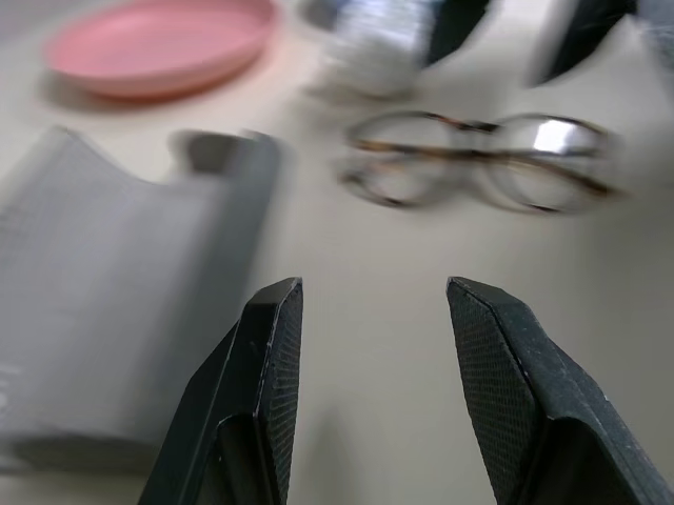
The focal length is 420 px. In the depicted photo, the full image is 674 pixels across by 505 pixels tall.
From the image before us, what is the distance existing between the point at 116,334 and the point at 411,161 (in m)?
0.17

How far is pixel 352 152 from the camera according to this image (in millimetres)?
239

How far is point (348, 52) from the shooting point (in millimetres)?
268

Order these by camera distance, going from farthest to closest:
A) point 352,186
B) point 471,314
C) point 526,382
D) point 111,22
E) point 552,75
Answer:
point 111,22
point 352,186
point 552,75
point 471,314
point 526,382

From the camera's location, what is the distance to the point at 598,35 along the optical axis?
0.15 m

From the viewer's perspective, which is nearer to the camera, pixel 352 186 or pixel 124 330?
pixel 124 330

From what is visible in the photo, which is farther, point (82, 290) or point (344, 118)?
point (344, 118)

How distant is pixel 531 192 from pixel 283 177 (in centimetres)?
12.8

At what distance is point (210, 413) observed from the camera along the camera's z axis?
0.198ft

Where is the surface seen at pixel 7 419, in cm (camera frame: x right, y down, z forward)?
(-11.8, 5.9, 14.6)

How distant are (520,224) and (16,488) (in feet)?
0.71

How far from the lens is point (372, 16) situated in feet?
0.89

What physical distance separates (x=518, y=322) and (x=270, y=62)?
1.062ft

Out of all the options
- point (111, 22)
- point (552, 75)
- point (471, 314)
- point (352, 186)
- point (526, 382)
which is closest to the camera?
point (526, 382)

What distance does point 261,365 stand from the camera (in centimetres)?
6.7

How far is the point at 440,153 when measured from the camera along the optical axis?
0.23m

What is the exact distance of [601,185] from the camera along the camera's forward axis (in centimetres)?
20.1

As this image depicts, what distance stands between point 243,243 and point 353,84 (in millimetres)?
165

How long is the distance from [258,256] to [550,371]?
146 millimetres

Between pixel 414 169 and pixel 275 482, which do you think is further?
pixel 414 169

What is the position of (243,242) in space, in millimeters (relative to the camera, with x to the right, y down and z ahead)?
(-37, -5, 162)

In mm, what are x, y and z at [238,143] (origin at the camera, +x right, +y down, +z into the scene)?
(-49, -55, 204)

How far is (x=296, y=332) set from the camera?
0.10m
